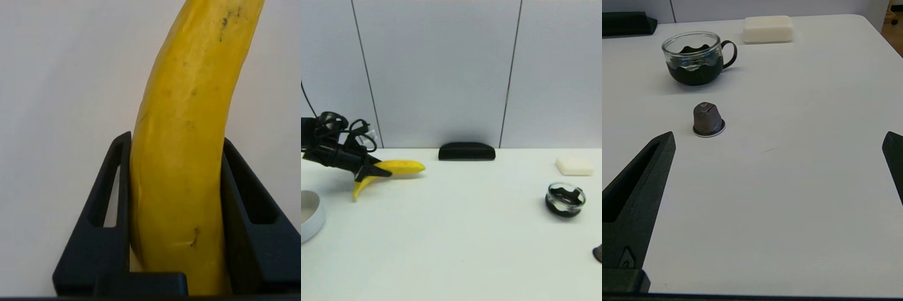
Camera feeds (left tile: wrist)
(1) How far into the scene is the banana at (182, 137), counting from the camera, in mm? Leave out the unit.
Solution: 81
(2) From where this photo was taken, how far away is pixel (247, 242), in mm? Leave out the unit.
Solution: 73
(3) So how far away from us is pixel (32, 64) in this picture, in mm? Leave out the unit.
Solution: 173
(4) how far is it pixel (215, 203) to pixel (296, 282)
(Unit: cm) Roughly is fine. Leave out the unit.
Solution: 3
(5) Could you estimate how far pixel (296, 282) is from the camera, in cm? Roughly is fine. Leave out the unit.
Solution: 6
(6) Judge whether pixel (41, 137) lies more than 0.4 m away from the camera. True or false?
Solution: False
